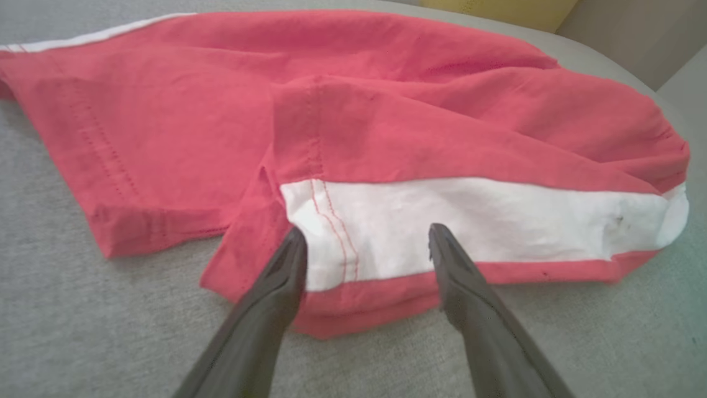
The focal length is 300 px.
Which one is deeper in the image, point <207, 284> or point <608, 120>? Point <608, 120>.
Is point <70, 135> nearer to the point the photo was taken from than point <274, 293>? No.
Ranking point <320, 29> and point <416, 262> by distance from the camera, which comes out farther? Point <320, 29>.
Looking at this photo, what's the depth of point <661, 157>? 0.172m.
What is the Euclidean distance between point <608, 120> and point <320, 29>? 0.172m.
